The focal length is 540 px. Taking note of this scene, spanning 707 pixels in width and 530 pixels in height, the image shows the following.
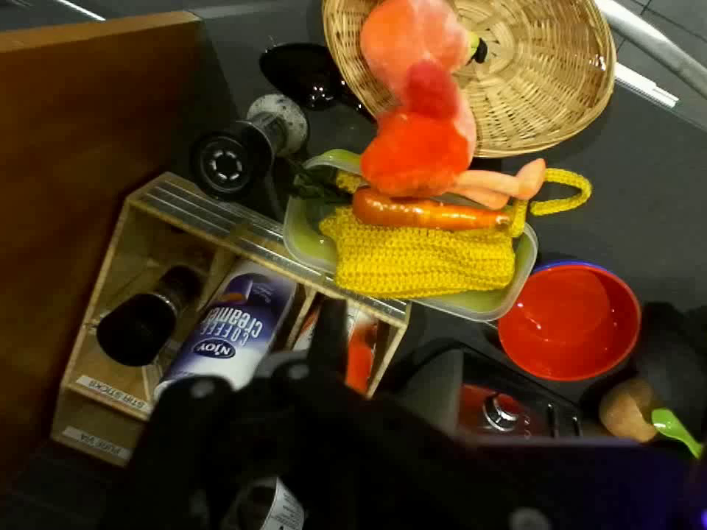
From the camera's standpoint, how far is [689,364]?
0.419 feet

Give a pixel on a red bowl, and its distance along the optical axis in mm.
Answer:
(571, 323), 582 mm

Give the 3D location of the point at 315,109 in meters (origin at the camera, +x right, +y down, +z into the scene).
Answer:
(-0.036, -0.152, 0.531)

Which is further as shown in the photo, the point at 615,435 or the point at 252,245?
the point at 615,435

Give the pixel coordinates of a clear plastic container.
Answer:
(521, 272)

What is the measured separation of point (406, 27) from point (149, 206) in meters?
0.292

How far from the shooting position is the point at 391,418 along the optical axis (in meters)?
0.093

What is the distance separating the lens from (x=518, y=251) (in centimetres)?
51.5

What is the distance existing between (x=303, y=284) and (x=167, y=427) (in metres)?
0.430

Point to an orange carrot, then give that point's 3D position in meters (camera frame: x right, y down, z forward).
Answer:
(423, 213), at (0.061, -0.045, 0.466)

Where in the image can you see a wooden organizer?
(177, 199)

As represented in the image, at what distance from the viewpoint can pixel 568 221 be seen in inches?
21.18

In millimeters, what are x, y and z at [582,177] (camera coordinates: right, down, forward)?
(224, -86, 514)

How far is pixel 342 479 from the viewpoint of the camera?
9.6 cm

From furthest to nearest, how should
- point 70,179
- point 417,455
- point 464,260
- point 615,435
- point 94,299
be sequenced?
point 615,435 > point 94,299 > point 464,260 > point 70,179 > point 417,455

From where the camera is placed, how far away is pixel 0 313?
0.429 metres

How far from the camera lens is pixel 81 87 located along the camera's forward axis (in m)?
0.384

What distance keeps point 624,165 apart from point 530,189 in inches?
5.39

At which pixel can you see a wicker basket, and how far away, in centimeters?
(550, 95), 45.6 centimeters

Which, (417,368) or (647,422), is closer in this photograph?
(647,422)

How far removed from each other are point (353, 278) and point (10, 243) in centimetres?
26.0

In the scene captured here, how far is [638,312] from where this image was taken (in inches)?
20.39
